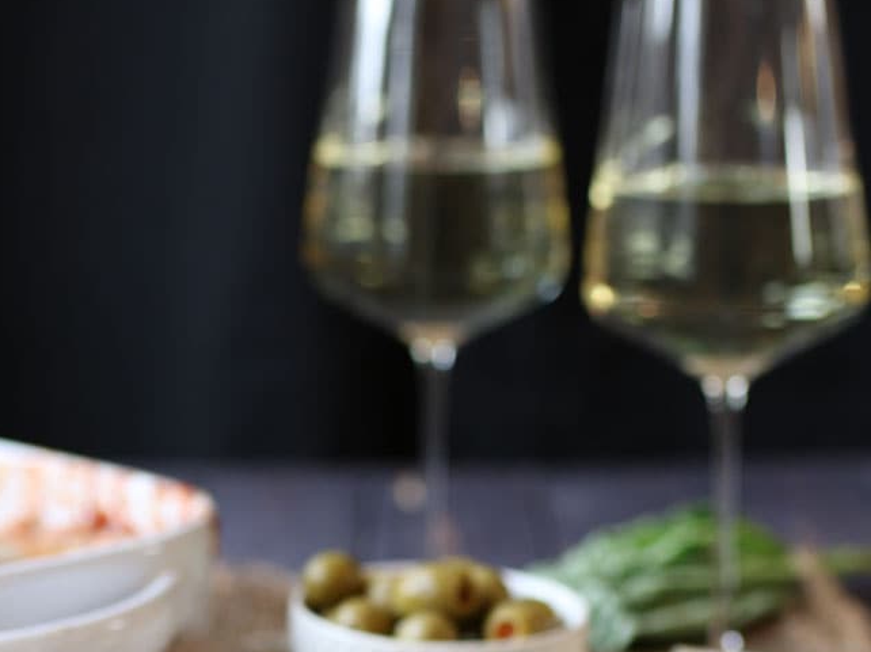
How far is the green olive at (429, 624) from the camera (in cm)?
86.1
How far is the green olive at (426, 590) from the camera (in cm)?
87.4
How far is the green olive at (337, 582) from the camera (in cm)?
89.0
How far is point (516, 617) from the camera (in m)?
0.865
